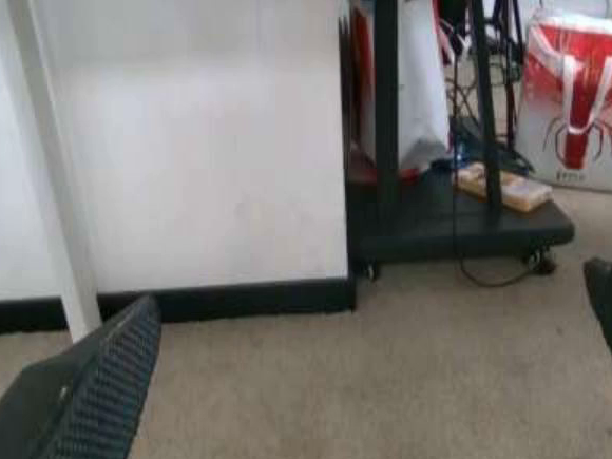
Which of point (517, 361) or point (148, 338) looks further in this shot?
point (517, 361)

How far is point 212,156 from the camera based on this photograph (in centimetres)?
83.0

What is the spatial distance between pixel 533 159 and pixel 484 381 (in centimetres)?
70.7

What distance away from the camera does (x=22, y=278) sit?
0.906m

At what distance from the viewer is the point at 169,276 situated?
895mm

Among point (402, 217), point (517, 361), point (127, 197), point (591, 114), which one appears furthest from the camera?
point (591, 114)

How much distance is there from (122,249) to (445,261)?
0.606 metres

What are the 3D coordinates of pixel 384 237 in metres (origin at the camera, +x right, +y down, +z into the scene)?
(0.150, 0.014, 0.943)

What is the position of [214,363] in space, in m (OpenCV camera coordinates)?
(-0.139, 0.161, 0.816)

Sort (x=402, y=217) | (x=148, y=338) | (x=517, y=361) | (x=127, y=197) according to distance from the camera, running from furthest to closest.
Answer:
(x=402, y=217), (x=127, y=197), (x=517, y=361), (x=148, y=338)

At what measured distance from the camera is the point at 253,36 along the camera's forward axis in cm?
77.3

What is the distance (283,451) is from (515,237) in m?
0.533

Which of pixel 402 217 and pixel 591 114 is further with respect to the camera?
pixel 591 114

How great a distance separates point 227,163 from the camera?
83.2cm

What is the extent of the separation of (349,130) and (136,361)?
1.046 metres

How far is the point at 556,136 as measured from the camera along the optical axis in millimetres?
1234

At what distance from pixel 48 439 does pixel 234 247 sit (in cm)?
80.3

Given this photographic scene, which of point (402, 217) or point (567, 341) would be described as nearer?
point (567, 341)

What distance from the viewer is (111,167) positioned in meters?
0.837

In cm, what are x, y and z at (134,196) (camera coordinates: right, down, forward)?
(-27.4, -3.8, 85.2)

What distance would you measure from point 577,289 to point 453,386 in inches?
13.26

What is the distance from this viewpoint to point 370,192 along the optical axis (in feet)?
3.636

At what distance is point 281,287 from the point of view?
0.892m
